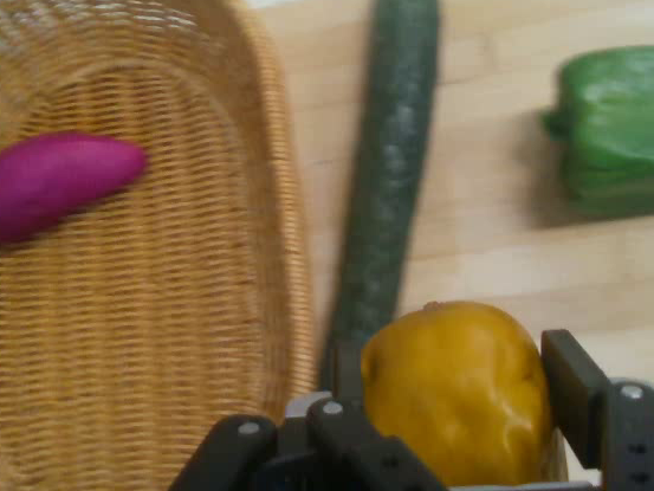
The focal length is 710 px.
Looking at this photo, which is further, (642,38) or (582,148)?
(642,38)

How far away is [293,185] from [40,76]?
0.214 m

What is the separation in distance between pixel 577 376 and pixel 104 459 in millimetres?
312

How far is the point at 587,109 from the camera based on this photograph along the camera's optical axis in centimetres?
31.2

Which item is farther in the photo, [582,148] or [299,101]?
[299,101]

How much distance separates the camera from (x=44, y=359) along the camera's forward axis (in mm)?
414

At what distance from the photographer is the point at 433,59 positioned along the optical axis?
37.0 cm

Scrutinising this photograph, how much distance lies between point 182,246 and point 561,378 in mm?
281

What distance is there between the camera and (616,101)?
31.0 centimetres

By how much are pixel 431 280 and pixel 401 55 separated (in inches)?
4.58

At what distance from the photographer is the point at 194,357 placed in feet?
1.285

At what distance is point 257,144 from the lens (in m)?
0.390

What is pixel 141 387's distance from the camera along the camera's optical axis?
0.396 meters

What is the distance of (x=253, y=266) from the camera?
0.391m

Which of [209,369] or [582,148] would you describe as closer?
[582,148]

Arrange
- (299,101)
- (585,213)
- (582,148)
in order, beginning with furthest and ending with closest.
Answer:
1. (299,101)
2. (585,213)
3. (582,148)

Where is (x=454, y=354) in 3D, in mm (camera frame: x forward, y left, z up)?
(163, -29, -25)

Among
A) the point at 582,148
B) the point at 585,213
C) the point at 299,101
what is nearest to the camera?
the point at 582,148

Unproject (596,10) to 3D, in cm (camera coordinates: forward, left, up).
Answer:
(37.7, -14.0, 12.2)

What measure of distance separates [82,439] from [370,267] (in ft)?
0.626

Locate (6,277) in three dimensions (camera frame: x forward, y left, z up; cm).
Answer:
(42.9, 19.1, -1.9)

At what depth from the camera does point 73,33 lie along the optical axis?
1.435 ft

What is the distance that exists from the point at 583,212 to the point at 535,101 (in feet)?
0.210
